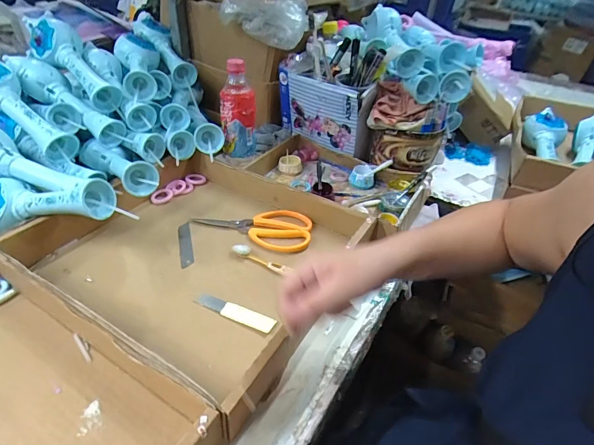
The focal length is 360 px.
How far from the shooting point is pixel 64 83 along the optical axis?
0.610m

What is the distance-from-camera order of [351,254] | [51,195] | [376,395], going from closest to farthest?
[351,254] → [51,195] → [376,395]

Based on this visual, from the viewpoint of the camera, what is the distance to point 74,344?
1.293 ft

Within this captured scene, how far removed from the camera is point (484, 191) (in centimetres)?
72.1

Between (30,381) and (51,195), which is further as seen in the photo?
(51,195)

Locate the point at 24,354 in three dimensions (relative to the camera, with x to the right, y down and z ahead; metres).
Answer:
(-0.287, 0.139, 0.383)

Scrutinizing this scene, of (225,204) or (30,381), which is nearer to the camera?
(30,381)

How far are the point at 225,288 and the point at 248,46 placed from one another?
1.560 feet

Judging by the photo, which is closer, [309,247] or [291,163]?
[309,247]

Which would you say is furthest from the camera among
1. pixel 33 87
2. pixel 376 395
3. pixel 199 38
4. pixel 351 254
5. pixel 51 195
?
pixel 376 395

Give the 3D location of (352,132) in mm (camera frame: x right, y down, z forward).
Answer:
(105, -169, 690)

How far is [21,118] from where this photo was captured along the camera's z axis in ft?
1.745

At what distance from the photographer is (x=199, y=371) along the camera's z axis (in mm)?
387

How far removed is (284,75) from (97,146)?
350 mm

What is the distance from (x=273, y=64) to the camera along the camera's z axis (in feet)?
2.267

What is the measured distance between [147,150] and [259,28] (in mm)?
286

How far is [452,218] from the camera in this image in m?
0.394

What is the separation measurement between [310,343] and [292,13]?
0.531 m

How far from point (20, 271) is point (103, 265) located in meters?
0.094

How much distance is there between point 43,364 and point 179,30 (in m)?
0.645

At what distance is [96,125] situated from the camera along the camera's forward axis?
1.898 feet

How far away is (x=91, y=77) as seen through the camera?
59.4 centimetres

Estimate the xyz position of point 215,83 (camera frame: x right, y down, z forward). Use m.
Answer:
(-0.177, -0.302, 0.790)
